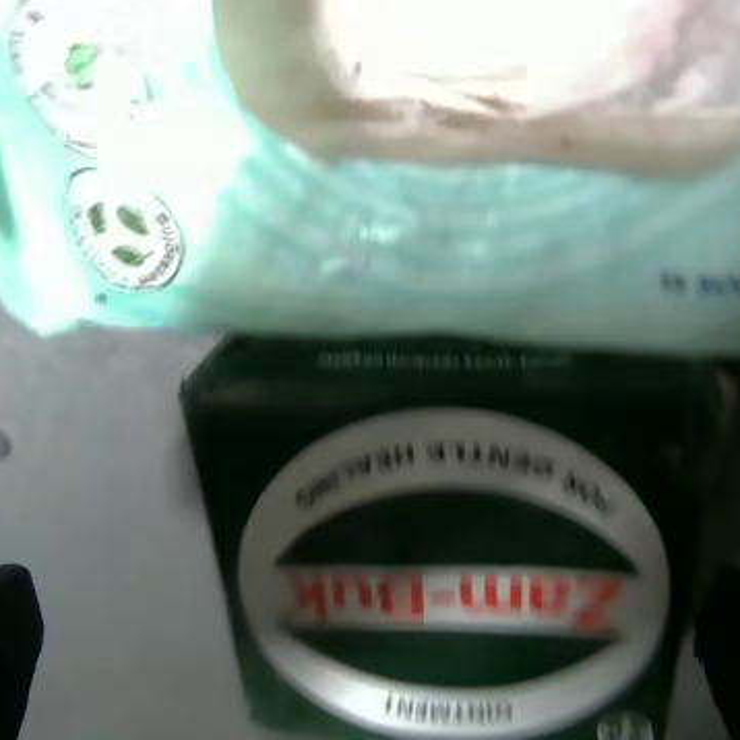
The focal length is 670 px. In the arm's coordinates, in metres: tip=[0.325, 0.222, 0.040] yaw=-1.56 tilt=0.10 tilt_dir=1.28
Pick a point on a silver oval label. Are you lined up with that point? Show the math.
Silver oval label: pixel (455, 544)
Spot straight below the gripper: (361, 605)
Gap right in the image ≈ 0.012 m
Gap up in the image ≈ 0.015 m
Image right, in the arm's axes = (cos(yaw), sin(yaw)) = (cos(-1.56), sin(-1.56)) = (0.011, -1.000)
Image up, in the arm's axes = (-sin(yaw), cos(yaw)) = (1.000, 0.011)
Move = gap right * image right + gap up * image up = 0.012 * (0.011, -1.000) + 0.015 * (1.000, 0.011) = (0.015, -0.012) m
Target = tip + move = (0.325, 0.222) + (0.015, -0.012) = (0.340, 0.210) m
Distance to move = sqrt(0.015^2 + (-0.012)^2) = 0.019 m
Lined up (within 0.02 m)? 0.019 < 0.02, so yes
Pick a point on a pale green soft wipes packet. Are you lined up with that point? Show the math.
Pale green soft wipes packet: pixel (424, 182)
Spot straight below the gripper: (361, 605)
Gap right in the image ≈ 0.007 m
Gap up in the image ≈ 0.060 m
Image right, in the arm's axes = (cos(yaw), sin(yaw)) = (cos(-1.56), sin(-1.56)) = (0.011, -1.000)
Image up, in the arm's axes = (-sin(yaw), cos(yaw)) = (1.000, 0.011)
Move = gap right * image right + gap up * image up = 0.007 * (0.011, -1.000) + 0.060 * (1.000, 0.011) = (0.060, -0.006) m
Target = tip + move = (0.325, 0.222) + (0.060, -0.006) = (0.385, 0.216) m
Distance to move = sqrt(0.060^2 + (-0.006)^2) = 0.060 m
Lined up (within 0.02 m)? 0.060 >= 0.02, so no
